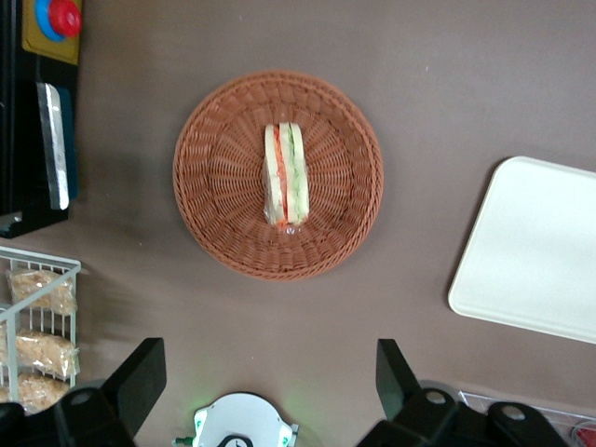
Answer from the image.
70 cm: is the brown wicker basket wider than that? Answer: No
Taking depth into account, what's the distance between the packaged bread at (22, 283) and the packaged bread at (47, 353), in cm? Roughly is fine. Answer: Just about 13 cm.
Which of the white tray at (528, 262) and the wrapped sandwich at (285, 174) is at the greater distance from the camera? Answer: That's the white tray.
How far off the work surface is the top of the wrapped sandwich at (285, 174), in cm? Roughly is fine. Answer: It reaches 12 cm.
